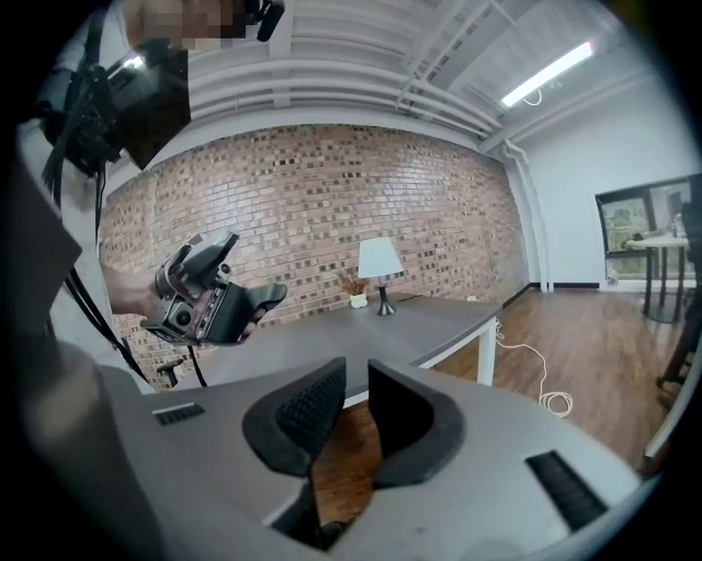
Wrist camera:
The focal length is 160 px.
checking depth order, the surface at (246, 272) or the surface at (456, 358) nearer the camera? surface at (246, 272)
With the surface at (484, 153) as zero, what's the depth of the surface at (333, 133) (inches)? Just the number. -22
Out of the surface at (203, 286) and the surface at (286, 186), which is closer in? surface at (203, 286)
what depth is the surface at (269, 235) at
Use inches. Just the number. 43
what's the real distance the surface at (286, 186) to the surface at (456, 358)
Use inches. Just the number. 81
